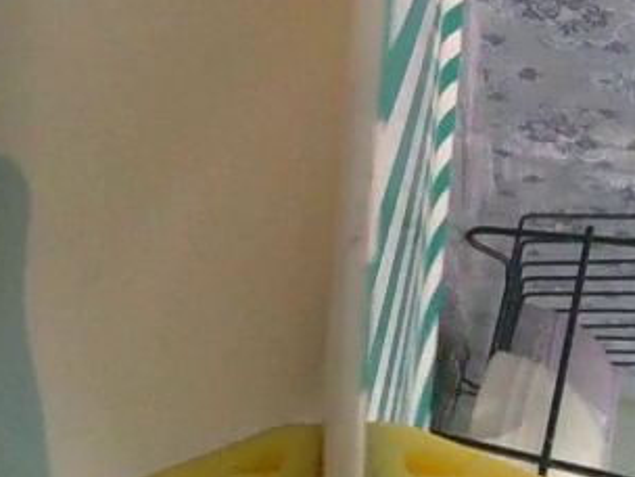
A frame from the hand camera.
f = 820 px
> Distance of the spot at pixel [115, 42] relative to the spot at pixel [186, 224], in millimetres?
30 millimetres
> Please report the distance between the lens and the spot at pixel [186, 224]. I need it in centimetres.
12.8 centimetres
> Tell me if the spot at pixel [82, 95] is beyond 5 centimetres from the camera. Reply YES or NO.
YES
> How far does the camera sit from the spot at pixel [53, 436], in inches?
4.8 inches
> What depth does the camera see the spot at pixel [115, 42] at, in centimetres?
11.4 centimetres
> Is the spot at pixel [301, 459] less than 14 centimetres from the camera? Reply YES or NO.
YES
